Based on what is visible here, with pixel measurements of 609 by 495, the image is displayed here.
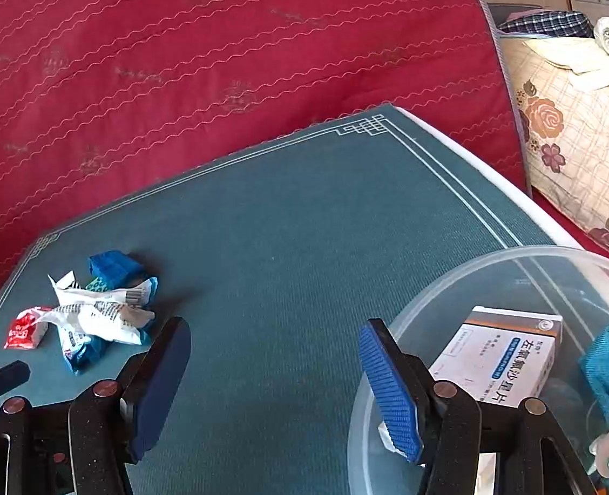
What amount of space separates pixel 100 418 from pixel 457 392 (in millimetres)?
89

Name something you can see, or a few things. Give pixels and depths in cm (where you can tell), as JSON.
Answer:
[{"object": "medicine box", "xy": [502, 364], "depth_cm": 13.6}, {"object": "clear plastic tub", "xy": [526, 259]}]

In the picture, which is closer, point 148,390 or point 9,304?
point 148,390

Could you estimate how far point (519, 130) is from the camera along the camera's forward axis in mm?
670

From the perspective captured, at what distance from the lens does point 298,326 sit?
0.243m

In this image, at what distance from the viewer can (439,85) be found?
60.8 cm

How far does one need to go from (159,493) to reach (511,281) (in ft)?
0.902

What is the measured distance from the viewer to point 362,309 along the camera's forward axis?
24.0 cm

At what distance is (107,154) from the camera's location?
21.72 inches

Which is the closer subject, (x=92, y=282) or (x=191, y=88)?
(x=92, y=282)

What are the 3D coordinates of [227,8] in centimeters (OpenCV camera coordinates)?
(-13.5, -45.0, 49.9)

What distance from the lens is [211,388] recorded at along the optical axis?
216 millimetres

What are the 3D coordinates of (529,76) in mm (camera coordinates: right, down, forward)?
(695, -498, 737)

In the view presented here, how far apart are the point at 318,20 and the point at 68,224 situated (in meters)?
0.645

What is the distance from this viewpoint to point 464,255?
249 millimetres

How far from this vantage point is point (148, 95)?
52.7 cm

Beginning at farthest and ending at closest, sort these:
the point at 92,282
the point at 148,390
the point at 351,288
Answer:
1. the point at 92,282
2. the point at 351,288
3. the point at 148,390

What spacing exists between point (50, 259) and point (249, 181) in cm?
36.9
